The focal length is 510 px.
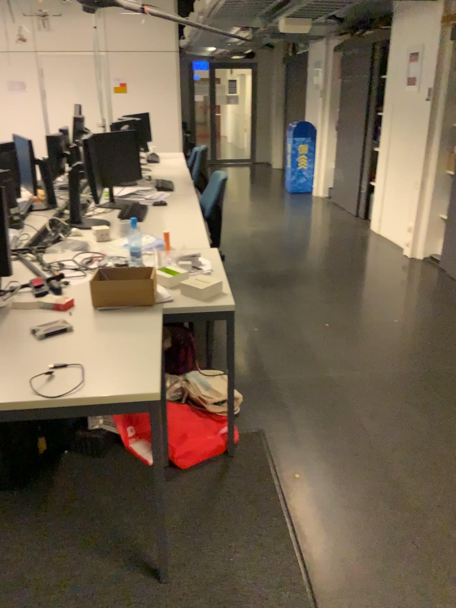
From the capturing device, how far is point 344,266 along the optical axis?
467 centimetres

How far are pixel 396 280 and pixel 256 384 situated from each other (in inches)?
81.9

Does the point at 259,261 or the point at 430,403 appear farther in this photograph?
the point at 259,261

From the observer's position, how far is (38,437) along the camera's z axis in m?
2.23

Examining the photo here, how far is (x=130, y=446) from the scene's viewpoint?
2.21 meters

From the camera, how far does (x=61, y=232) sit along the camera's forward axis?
10.00 feet

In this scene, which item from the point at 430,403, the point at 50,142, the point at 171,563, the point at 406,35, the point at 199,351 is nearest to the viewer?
the point at 171,563

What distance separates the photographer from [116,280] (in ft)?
6.53

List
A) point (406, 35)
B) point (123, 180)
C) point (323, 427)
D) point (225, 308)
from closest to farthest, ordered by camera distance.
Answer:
point (225, 308)
point (323, 427)
point (123, 180)
point (406, 35)

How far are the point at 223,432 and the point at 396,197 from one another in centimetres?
355

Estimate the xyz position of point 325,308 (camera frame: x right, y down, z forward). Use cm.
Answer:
(73, 8, 377)

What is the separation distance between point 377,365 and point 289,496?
1.22 m

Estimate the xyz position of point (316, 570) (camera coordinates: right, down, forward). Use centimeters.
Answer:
(30, 91, 170)

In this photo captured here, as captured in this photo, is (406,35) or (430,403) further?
(406,35)

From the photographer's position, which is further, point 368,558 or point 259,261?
point 259,261

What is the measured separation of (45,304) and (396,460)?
1.61 metres

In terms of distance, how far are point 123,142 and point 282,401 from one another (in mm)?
2322

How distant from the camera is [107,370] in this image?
4.90ft

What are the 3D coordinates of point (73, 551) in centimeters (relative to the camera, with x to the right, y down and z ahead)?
(-53, 88, 177)

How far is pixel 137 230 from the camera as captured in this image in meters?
2.90

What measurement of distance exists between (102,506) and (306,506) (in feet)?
2.58

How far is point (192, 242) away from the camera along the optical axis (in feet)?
9.47

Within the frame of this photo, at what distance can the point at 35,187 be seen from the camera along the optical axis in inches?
132
